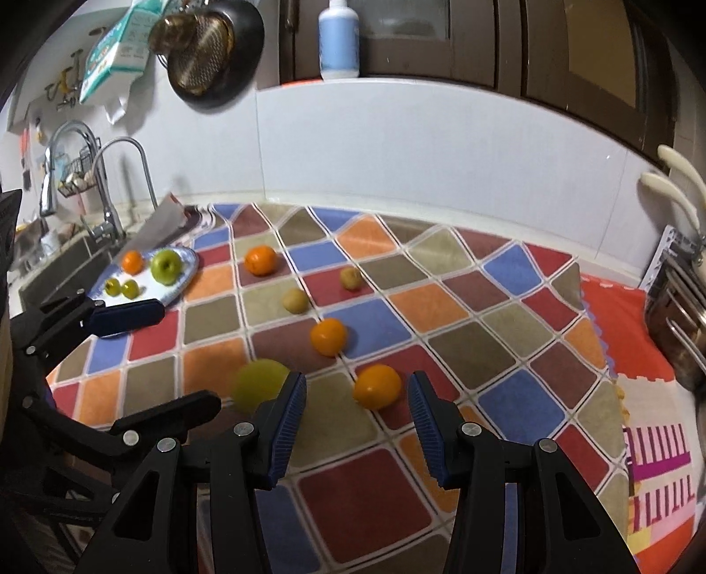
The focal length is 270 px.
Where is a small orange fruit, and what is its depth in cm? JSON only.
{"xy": [329, 335], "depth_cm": 22.7}
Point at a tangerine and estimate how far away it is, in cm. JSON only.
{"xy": [260, 260], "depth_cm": 31.8}
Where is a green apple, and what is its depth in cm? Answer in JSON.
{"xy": [165, 266], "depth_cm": 30.1}
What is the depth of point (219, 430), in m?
0.176
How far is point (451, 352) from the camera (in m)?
0.243
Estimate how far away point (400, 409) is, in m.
0.200
